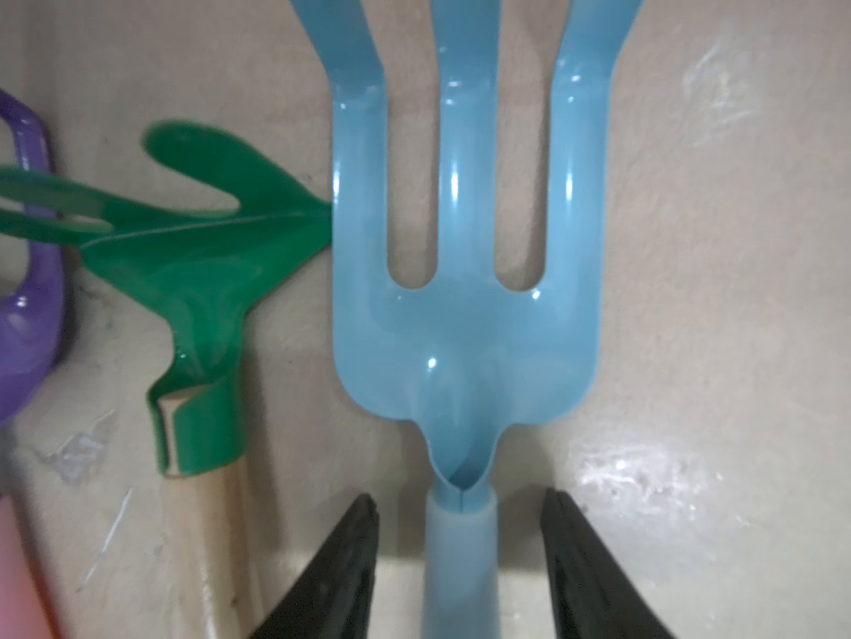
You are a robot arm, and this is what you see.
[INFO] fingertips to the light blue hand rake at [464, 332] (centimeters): 4.7
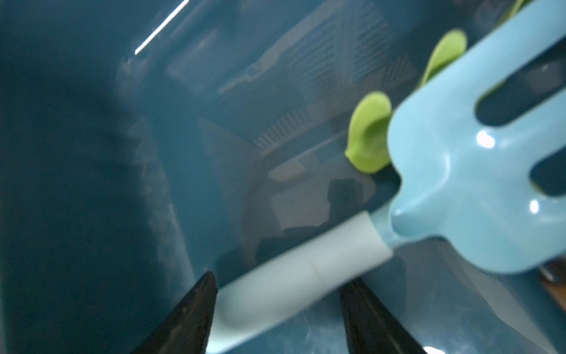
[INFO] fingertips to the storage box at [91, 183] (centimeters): 12.4
